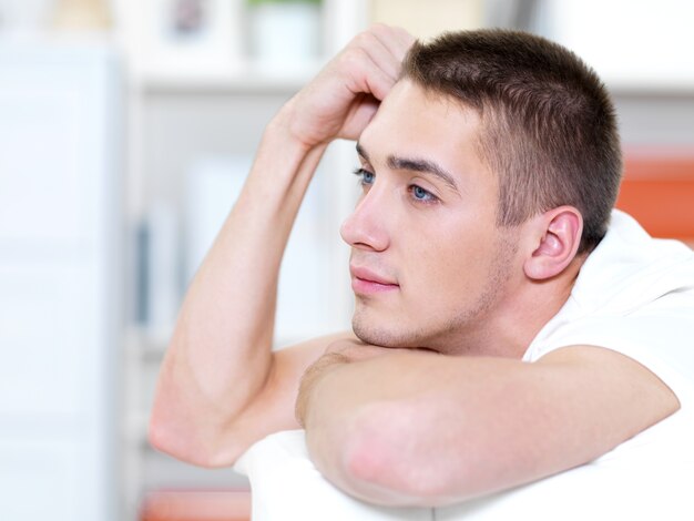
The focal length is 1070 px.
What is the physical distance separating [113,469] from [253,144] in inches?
40.4

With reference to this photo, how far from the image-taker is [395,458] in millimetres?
847

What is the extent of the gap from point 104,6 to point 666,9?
146cm

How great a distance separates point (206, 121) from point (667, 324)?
2.28 meters

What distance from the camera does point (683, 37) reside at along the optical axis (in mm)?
2736

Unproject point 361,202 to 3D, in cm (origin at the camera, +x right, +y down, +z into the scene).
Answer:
(2, -7, 121)

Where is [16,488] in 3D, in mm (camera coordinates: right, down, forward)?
(-809, 557, 2607)

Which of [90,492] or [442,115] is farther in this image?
[90,492]

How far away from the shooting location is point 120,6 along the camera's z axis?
2988mm

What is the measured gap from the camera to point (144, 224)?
2.83 m

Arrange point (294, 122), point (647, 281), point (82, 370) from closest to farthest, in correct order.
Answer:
point (647, 281)
point (294, 122)
point (82, 370)

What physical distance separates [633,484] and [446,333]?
36cm

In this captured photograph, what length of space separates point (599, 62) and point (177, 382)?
1.67 metres

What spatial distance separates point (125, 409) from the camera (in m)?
2.75

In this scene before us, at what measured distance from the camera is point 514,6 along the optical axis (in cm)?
286

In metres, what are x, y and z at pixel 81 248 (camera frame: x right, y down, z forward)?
(-0.65, -0.03, 2.62)

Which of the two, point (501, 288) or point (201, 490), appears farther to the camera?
point (201, 490)

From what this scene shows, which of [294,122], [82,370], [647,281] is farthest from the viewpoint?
[82,370]

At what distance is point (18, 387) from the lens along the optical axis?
2.61 m

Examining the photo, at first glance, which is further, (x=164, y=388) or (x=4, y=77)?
(x=4, y=77)

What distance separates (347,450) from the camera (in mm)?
863

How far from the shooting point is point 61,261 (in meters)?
2.63

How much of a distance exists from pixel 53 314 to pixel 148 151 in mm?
690
